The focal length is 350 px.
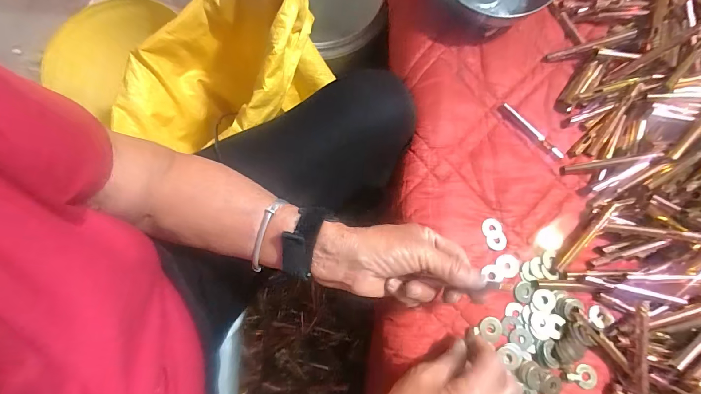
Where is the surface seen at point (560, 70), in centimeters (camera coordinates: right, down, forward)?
(25.7, -15.5, 42.5)

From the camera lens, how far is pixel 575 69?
422 mm

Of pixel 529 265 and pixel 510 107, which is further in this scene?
pixel 510 107

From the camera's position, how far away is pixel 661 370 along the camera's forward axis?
34.1cm

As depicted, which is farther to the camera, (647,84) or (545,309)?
(647,84)

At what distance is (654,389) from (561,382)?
0.089 metres

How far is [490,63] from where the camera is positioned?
0.414 m

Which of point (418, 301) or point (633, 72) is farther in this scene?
point (633, 72)

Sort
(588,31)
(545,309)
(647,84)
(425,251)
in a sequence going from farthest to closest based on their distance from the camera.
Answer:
1. (588,31)
2. (647,84)
3. (545,309)
4. (425,251)

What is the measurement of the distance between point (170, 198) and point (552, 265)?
38.2 centimetres

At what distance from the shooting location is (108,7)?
682 millimetres

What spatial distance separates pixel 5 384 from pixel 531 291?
404 millimetres

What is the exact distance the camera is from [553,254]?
371 mm

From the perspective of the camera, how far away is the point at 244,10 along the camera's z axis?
0.498 m

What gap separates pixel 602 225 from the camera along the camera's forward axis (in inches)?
14.22

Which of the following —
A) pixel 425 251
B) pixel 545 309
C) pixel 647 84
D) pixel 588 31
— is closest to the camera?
pixel 425 251

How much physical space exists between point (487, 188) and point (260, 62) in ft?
1.364

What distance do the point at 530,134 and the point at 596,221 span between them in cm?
11.7

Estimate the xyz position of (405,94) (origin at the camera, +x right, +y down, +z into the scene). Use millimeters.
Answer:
(57, -107, 361)

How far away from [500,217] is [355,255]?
18.5cm

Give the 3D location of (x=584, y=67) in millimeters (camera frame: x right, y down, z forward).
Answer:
(276, -153, 409)

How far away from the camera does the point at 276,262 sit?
0.316m

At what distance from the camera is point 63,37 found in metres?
0.710
